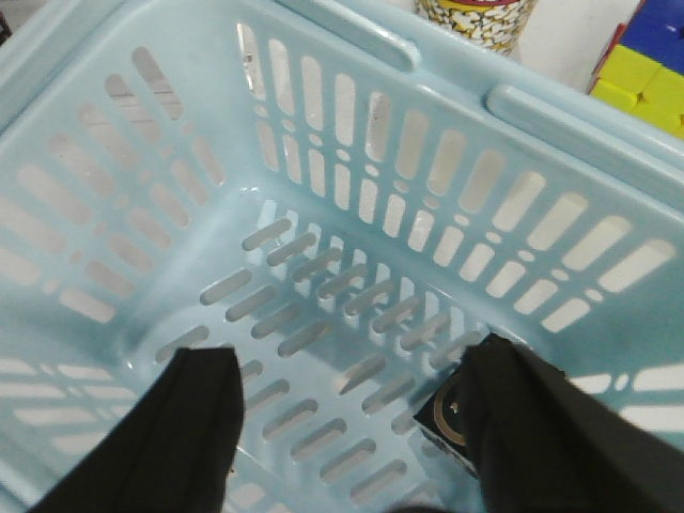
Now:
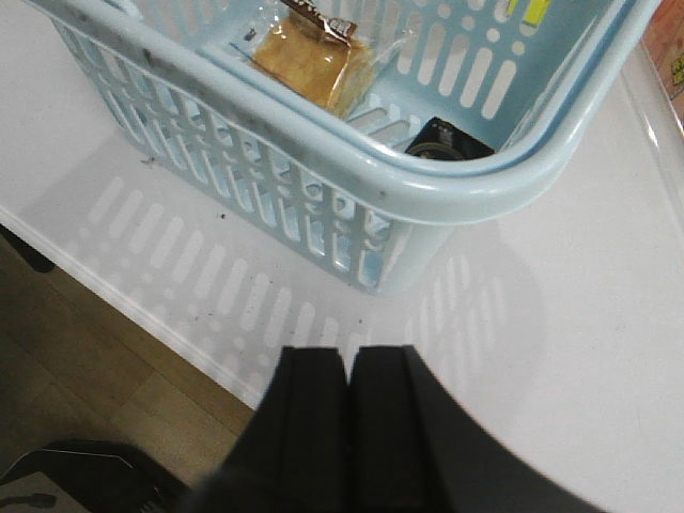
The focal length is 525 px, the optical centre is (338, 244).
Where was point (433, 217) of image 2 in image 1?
out of view
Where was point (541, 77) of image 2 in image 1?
[628, 342]
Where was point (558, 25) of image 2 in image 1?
[657, 305]
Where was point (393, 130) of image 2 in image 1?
[432, 333]
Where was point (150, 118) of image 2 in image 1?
hidden
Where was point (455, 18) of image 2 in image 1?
[510, 248]
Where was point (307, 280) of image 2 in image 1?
out of view
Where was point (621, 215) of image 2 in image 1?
out of view
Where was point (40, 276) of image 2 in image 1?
hidden
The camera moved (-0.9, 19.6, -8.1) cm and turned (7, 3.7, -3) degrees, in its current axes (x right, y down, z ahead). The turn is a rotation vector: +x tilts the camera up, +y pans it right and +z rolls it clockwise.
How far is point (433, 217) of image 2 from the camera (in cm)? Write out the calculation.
Same point in image 1: out of view, so can't triangulate
Estimated depth ≈ 19.0 cm
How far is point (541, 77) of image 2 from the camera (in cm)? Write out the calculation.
Same point in image 1: (628, 342)
Lens distortion: small
Corrected for the turn = (628, 342) rotated by (-7, -3.7, 3) degrees = (587, 420)
Shift in y = 420 - 77 = 343 px
Pixels from centre = 420 - 244 = 176 px
Depth = (focal length × move down - pixels from centre × move ahead) / shift = (525 × 19.6 - 176 × (-8.1)) / 343 = (10290 - (-1425.6)) / 343 = 11715.6 / 343 = 34.2 cm
